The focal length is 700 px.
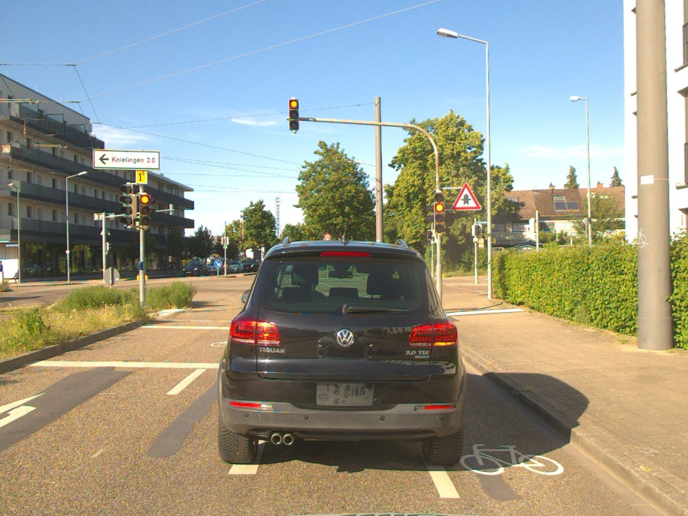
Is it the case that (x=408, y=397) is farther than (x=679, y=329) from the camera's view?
No

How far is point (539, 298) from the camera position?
18410 mm

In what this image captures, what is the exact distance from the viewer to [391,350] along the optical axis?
4.67 metres

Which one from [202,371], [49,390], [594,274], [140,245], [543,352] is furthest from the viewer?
[140,245]

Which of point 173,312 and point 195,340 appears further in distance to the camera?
point 173,312

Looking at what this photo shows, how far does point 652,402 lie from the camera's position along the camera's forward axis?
6892 millimetres

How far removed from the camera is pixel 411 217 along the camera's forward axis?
163 feet

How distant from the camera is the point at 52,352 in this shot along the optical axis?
1095 cm

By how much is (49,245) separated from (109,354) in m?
69.4

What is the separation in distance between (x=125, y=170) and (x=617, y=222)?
169 feet

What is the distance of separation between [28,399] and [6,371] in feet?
6.94

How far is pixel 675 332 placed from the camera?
10.7 m

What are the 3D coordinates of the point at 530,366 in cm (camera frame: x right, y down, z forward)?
(254, 140, 944)

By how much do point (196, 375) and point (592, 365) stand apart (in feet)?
17.1

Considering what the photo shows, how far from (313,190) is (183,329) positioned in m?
54.1

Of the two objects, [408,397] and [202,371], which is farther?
[202,371]

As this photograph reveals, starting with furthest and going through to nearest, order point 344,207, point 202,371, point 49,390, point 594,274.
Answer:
point 344,207 > point 594,274 > point 202,371 > point 49,390

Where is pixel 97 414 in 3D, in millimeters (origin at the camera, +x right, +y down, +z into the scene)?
(-2441, 1475, 6972)

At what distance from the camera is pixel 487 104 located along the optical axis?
2349 centimetres

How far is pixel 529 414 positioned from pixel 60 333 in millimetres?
7919

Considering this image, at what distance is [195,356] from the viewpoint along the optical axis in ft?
36.7

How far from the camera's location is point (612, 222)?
61.6 meters

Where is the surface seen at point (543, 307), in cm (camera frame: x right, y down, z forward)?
(521, 124, 1812)
